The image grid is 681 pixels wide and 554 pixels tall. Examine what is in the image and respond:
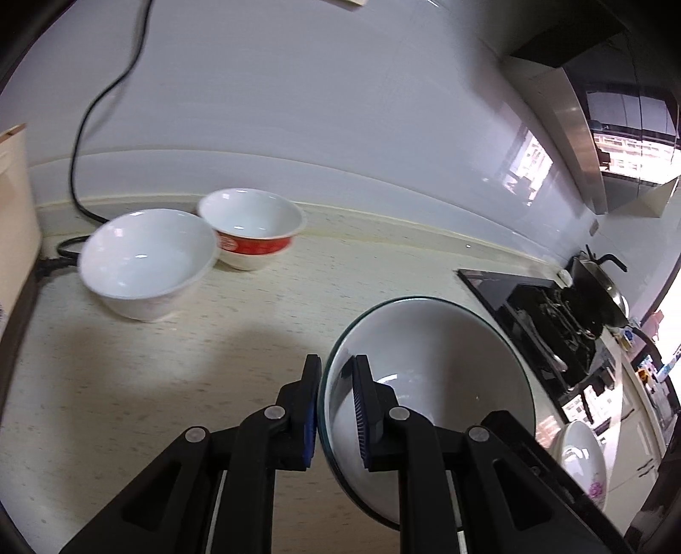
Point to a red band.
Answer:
[254, 245]

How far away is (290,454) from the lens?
0.204 ft

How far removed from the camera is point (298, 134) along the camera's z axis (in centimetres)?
26.4

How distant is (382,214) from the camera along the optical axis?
0.391 m

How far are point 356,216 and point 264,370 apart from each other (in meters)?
0.258

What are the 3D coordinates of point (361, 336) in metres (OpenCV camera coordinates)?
(0.011, 0.019, 0.114)

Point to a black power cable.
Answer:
(82, 127)

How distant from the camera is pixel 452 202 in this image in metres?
0.425

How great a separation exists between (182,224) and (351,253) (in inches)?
8.59

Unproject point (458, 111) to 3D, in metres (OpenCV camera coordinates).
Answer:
(0.184, -0.272, 0.291)

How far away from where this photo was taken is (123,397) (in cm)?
12.2

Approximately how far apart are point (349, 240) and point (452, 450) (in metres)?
0.338

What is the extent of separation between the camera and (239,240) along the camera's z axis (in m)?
0.206

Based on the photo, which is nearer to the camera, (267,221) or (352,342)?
(352,342)

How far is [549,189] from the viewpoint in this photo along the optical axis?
0.498 metres

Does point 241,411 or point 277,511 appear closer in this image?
point 277,511

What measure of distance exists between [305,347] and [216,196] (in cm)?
17.8

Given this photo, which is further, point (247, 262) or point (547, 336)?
point (547, 336)

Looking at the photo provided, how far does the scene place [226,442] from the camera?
65 mm

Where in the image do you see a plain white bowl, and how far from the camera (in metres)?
[144, 260], 0.184 metres

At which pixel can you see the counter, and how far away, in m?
(127, 383), 0.130 m
